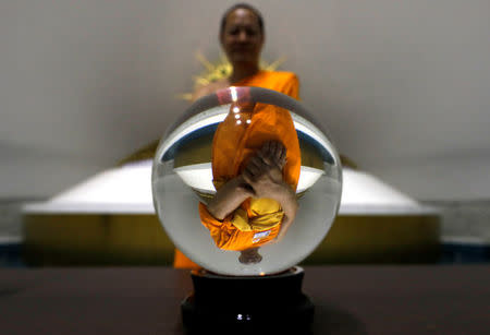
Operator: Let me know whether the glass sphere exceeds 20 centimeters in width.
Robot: no
